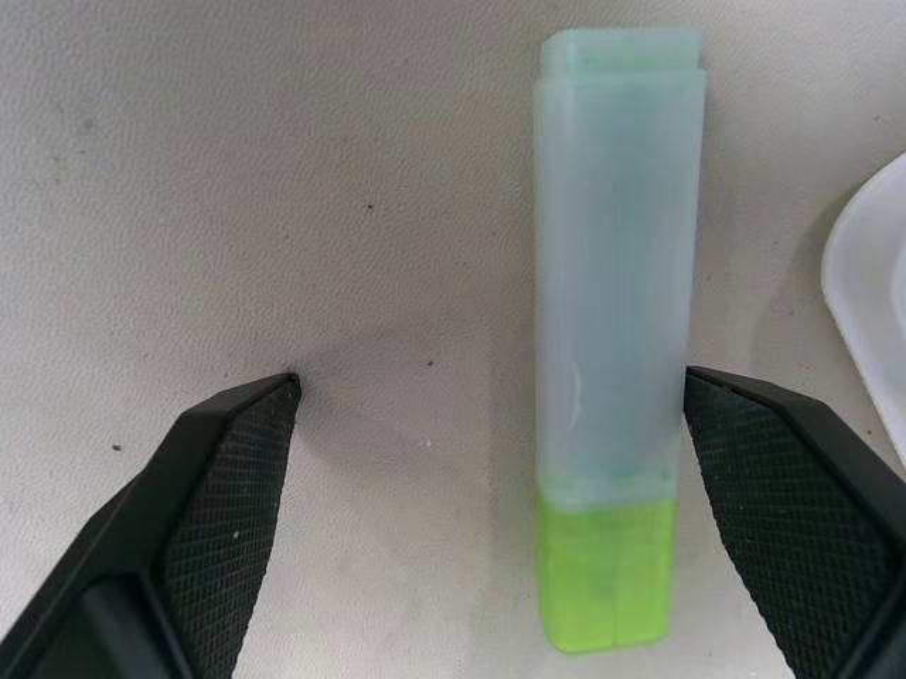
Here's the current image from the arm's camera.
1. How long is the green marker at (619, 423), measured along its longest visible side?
Around 10.3 centimetres.
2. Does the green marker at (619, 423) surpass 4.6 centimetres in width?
Nope.
